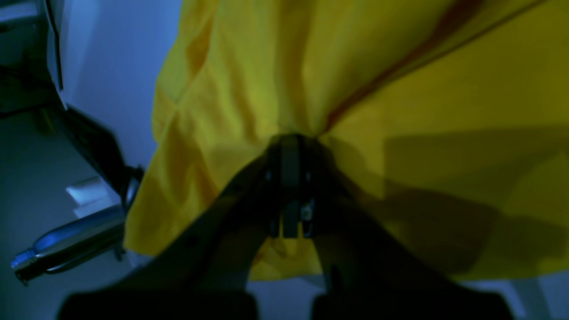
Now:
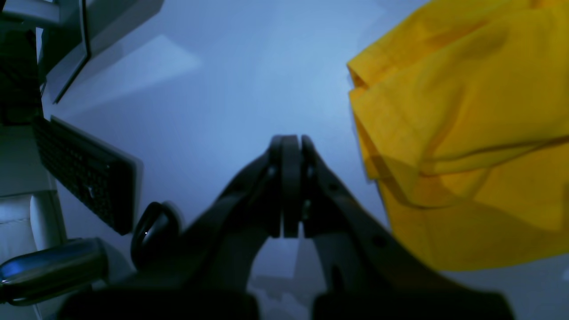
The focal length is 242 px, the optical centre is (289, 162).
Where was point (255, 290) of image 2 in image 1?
hidden
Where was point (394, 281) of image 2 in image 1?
on the gripper
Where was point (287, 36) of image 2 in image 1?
out of view
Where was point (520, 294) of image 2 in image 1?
hidden
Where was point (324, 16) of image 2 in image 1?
out of view
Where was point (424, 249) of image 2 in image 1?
hidden
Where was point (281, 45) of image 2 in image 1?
out of view
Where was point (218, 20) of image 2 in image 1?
out of view
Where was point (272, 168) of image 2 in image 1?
on the gripper
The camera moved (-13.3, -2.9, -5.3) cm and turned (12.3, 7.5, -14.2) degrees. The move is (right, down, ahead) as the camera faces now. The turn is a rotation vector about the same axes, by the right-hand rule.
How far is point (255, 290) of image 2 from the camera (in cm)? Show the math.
In image 1: hidden, so can't triangulate
Depth by eye ≈ 25.9 cm
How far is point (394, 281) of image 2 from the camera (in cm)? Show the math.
In image 1: it moves with the camera, so can't triangulate
Depth by eye ≈ 5.4 cm
